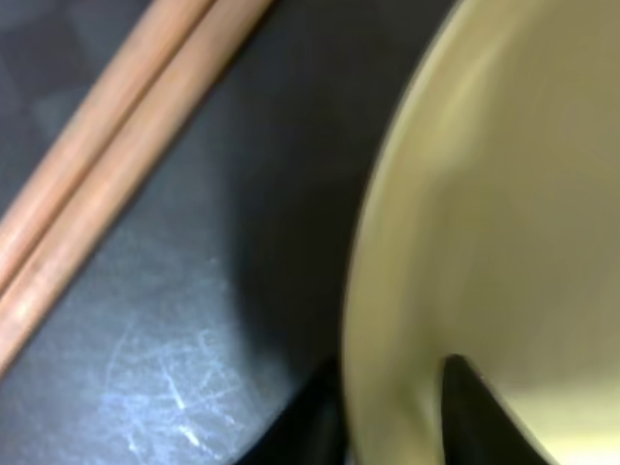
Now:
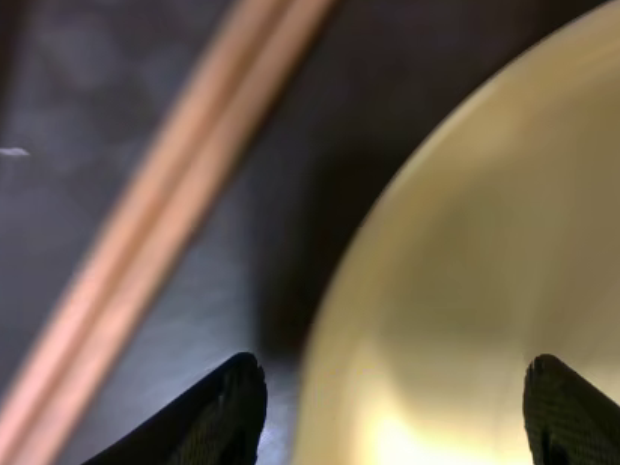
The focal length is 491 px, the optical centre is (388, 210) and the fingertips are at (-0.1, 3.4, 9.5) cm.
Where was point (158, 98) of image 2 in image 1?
[95, 50]
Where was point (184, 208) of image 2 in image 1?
[113, 179]
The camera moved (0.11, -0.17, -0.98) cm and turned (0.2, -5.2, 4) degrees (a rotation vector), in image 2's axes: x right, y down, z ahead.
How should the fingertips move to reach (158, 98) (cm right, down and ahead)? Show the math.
Same point in image 1: (95, 50)
Lens distortion: small
With the camera's turn undone = (95, 50) rotated by (-0.2, 5.2, -4) degrees = (143, 78)
Parallax in y = 78 - 98 = -20 px
Pixels from centre = 78 - 210 = -132 px
Depth = (focal length * move down - pixels from centre * move ahead) / parallax = (491 * (-0.17) - (-132) * (-0.98)) / (-20) = (-83.47 - 129.36) / (-20) = -212.83 / (-20) = 10.6 cm
Right of the camera = (x - centre x) * depth / focal length = (158 - 388) * 10.6 / 491 = -5.0 cm
Down from the camera = (y - centre y) * depth / focal length = (98 - 210) * 10.6 / 491 = -2.4 cm
From the fingertips = (right, down, depth) - fingertips = (-5.0, -2.4, 10.6) - (-0.1, 3.4, 9.5) = (-4.9, -5.8, 1.1) cm
Between the fingers? no
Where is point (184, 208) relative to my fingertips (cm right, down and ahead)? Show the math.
Same point in image 1: (113, 179)
Lens distortion: small
With the camera's turn undone = (113, 179) rotated by (-0.2, 5.2, -4) degrees = (168, 199)
Parallax in x = 168 - 184 = -16 px
Pixels from centre = 168 - 388 = -220 px
Depth = (focal length * move right - pixels from centre * move ahead) / parallax = (491 * 0.11 - (-220) * (-0.98)) / (-16) = (54.01 - 215.6) / (-16) = -161.59 / (-16) = 10.1 cm
Right of the camera = (x - centre x) * depth / focal length = (184 - 388) * 10.1 / 491 = -4.2 cm
Down from the camera = (y - centre y) * depth / focal length = (208 - 210) * 10.1 / 491 = 0.0 cm
From the fingertips = (right, down, depth) - fingertips = (-4.2, 0.0, 10.1) - (-0.1, 3.4, 9.5) = (-4.1, -3.4, 0.6) cm
Between the fingers? no
